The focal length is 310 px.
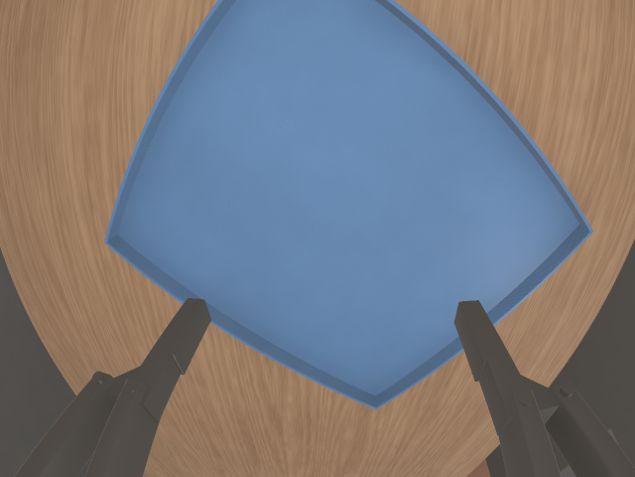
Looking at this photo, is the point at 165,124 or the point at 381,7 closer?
the point at 381,7

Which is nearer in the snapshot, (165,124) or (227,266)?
(165,124)

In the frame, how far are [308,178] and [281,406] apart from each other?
0.222m

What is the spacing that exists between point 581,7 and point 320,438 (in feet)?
1.427

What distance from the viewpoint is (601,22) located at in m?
0.095

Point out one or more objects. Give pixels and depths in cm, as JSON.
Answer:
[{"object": "tray", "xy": [339, 192], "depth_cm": 16.5}]

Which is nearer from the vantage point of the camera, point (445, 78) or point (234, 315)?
point (445, 78)

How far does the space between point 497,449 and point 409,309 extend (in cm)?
82.3

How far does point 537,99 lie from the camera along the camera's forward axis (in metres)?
0.129

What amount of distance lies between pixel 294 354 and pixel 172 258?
11.3cm

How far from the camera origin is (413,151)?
0.151m

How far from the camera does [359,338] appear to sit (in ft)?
0.692

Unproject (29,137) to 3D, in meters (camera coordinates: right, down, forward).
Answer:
(-0.248, -0.082, 0.173)

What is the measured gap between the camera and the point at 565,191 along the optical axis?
134mm

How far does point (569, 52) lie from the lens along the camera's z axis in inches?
4.37

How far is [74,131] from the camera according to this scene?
0.551 ft

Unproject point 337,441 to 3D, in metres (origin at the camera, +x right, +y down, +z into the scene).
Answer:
(0.016, 0.225, 0.293)

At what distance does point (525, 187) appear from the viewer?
0.149 meters
